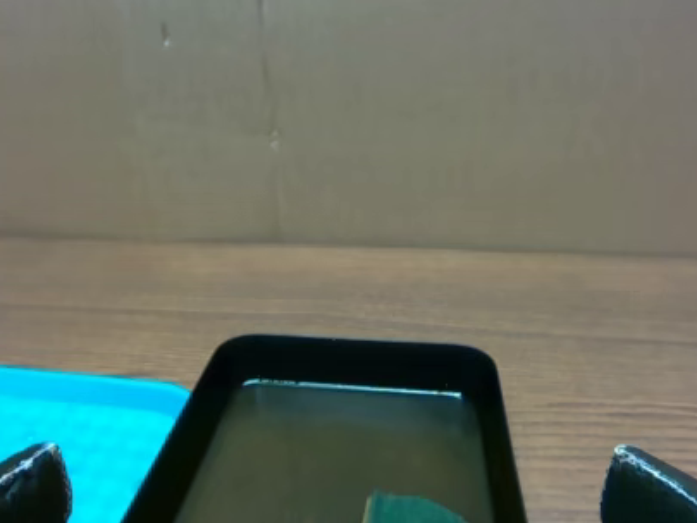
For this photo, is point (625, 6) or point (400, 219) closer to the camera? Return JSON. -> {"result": "point (625, 6)"}
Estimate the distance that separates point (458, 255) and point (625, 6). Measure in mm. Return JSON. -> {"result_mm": 279}
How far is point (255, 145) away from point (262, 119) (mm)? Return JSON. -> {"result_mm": 29}
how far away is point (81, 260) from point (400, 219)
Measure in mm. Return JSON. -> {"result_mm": 357}
